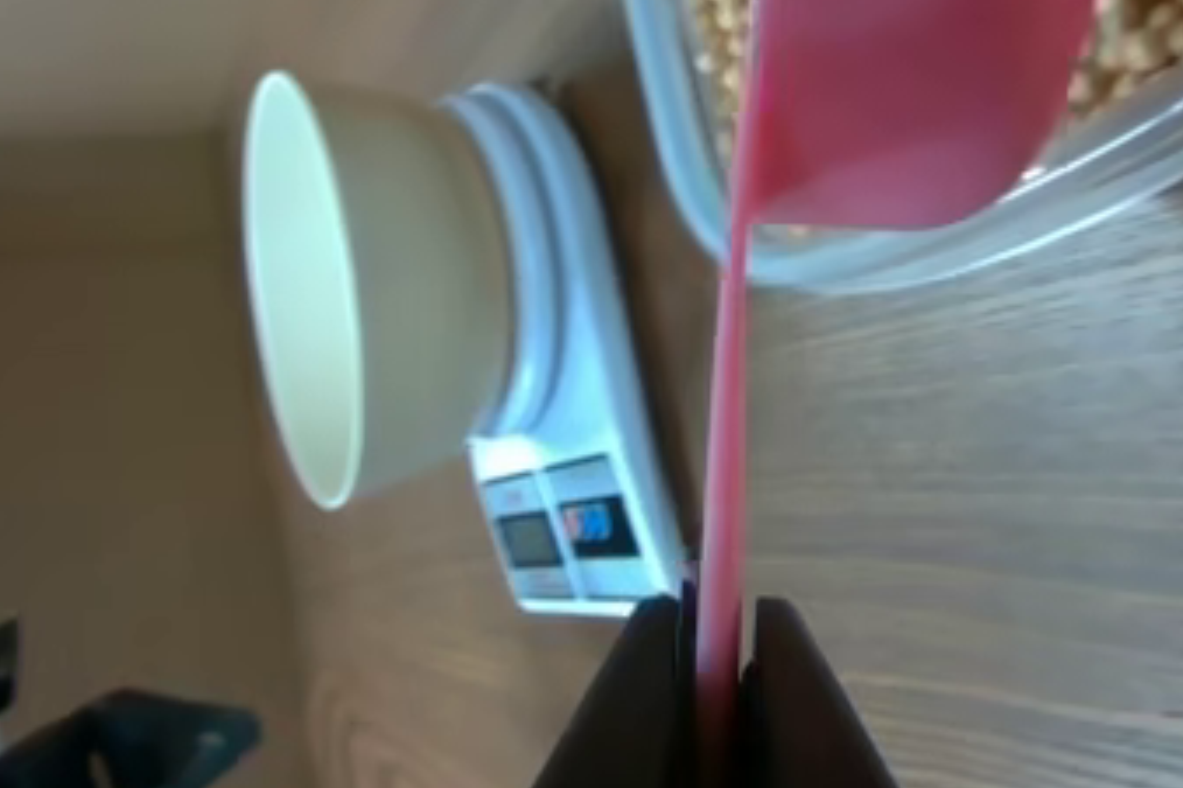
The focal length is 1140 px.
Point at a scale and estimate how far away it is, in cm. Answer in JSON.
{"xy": [579, 516], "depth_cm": 43.9}
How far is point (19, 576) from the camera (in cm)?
103.6
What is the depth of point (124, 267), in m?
1.135
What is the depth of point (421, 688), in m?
0.728
